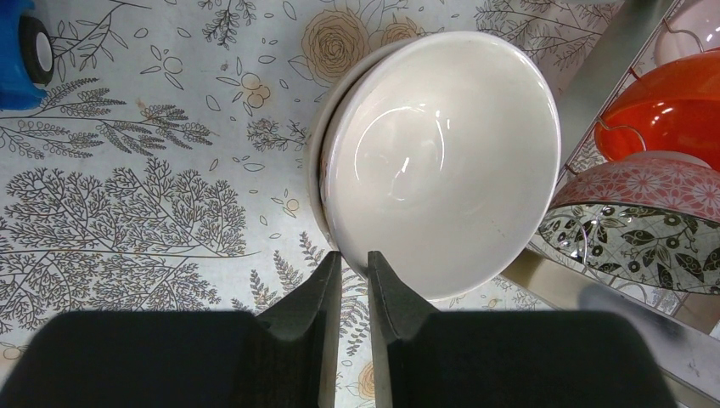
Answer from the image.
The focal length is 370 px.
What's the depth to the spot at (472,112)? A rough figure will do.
Close to 18 centimetres.
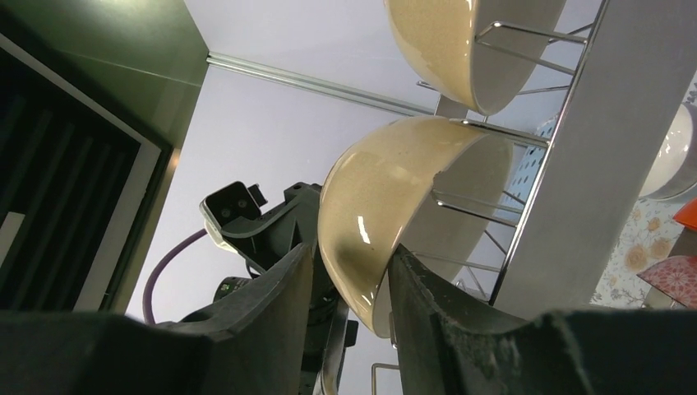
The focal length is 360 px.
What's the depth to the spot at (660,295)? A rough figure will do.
Close to 46 centimetres.
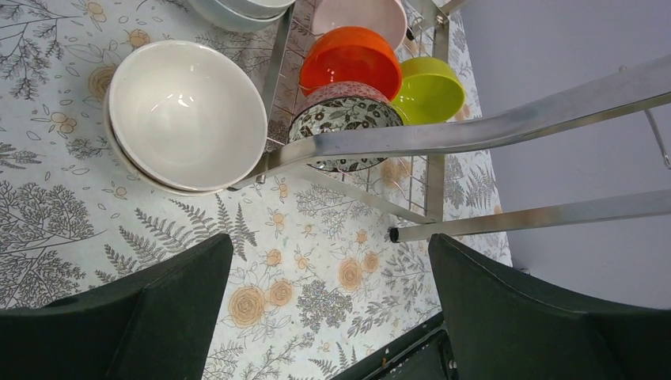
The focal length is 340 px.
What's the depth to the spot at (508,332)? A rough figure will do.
Close to 8 centimetres.
